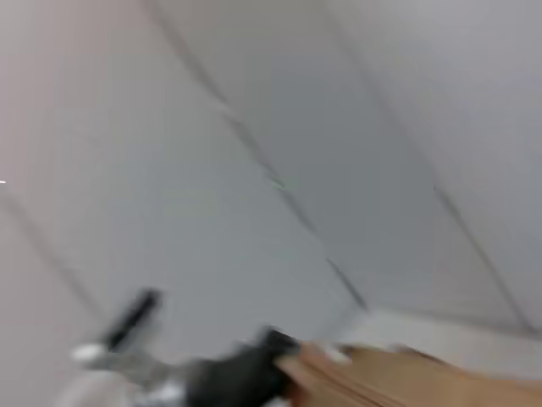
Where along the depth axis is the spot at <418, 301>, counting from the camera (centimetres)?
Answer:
82.7
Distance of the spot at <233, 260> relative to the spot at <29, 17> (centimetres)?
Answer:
52.5
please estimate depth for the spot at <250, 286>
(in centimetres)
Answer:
94.5
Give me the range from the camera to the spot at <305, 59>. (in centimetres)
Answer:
69.2
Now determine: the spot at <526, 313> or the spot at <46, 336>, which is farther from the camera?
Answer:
spot at <46, 336>
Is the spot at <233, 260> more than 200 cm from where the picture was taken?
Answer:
no
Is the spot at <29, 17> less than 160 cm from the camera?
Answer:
yes
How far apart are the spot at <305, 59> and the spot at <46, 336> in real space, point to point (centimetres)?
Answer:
58.5
